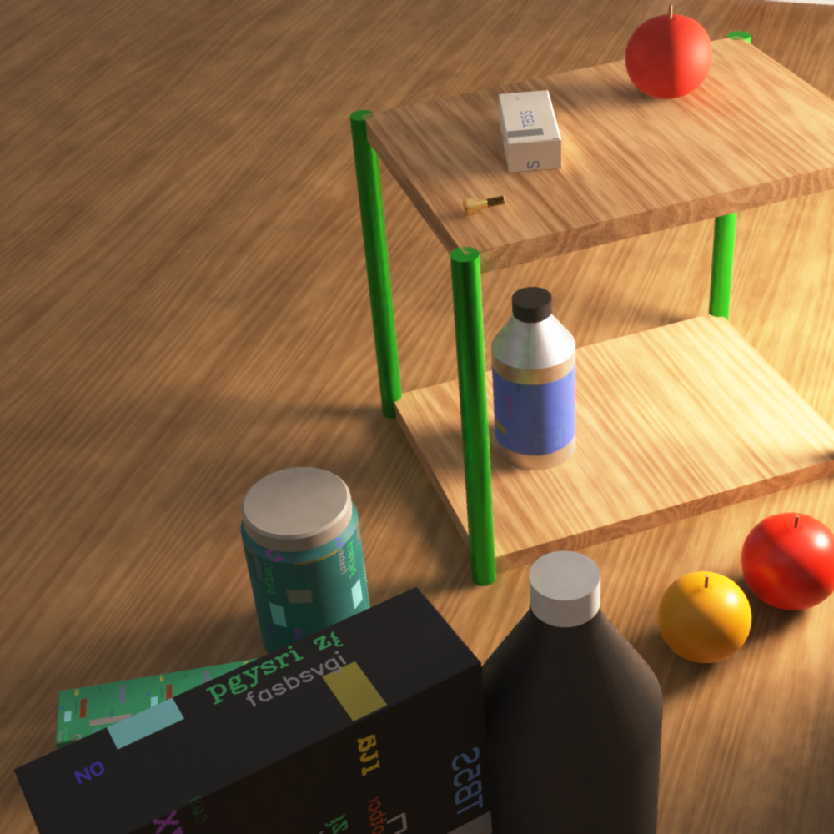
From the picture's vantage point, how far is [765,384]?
3.814ft

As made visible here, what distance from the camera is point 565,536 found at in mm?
1031

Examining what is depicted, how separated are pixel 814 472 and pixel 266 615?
1.470 ft

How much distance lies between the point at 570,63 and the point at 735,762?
3.634 feet

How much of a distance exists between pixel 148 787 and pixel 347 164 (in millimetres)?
1128

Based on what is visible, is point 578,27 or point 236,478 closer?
point 236,478

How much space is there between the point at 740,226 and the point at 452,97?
47.6 cm

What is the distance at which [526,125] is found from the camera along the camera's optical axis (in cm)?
94.4

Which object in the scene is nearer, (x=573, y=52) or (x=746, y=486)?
(x=746, y=486)

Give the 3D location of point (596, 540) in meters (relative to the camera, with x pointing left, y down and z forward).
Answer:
(-0.137, 0.094, 1.044)

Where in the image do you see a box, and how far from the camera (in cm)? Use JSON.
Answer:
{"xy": [530, 132], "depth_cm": 93.6}

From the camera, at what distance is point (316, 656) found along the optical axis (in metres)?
0.59

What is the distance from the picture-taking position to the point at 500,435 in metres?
1.09

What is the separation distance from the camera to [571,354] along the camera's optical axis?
1.05 meters

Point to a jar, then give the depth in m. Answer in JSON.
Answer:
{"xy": [302, 554], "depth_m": 0.896}

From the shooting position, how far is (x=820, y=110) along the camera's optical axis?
98.0 centimetres

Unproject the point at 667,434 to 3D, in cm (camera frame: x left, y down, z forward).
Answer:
(-20.4, 1.5, 111.9)

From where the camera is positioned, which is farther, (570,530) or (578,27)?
(578,27)

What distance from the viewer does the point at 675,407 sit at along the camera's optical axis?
1.15 metres
